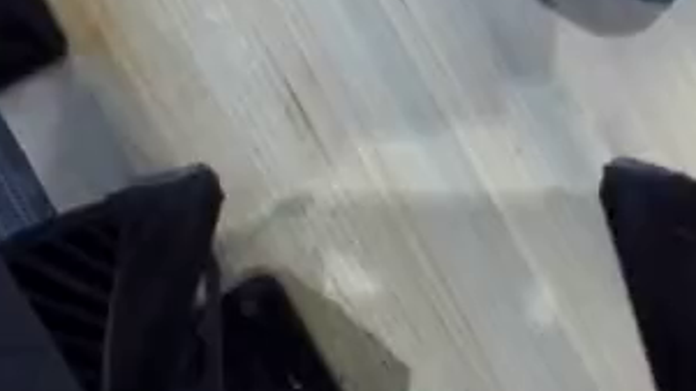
### If I'm looking through this camera, how far away is the surface at x=26, y=167?
126.6 cm

### Find the distance between the surface at x=493, y=359 and the camera.
37.3 cm

### Estimate the distance from the camera to the surface at x=643, y=79.
35.6 cm

### Looking at this photo, what's the depth of the surface at x=438, y=299?
37.2 cm

### how far between the surface at x=438, y=299 and the surface at x=537, y=343
4.8 cm

### 20 cm: is the surface at x=514, y=107 farther than that from the camera? Write 1 for yes and 0 for no.
1

### Distance of the surface at x=643, y=79 relative to the surface at x=234, y=338?
20.7 cm

### Tell me how far into the scene the surface at x=234, y=338 sits, measured from the camera.
36.6 cm

